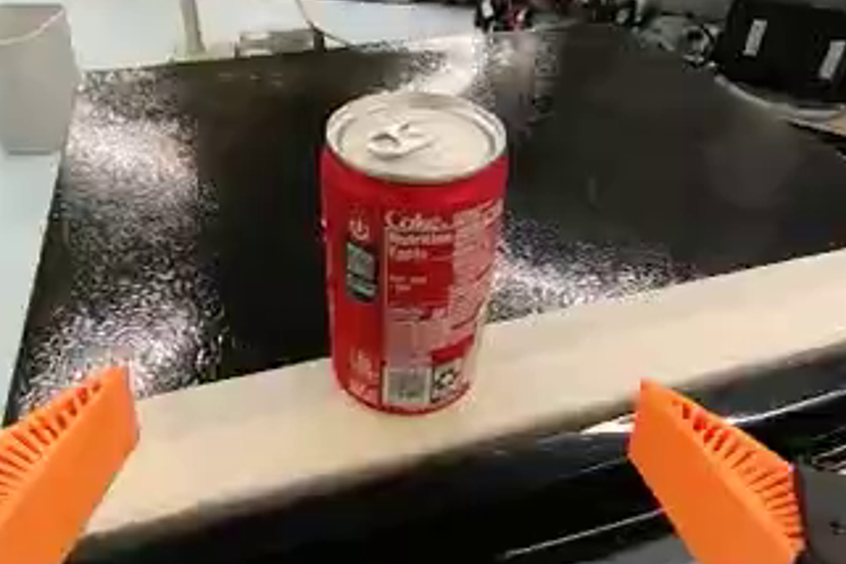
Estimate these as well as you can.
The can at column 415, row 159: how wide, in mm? 53mm
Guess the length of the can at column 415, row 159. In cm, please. 11.2cm
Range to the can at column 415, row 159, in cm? 18.2cm
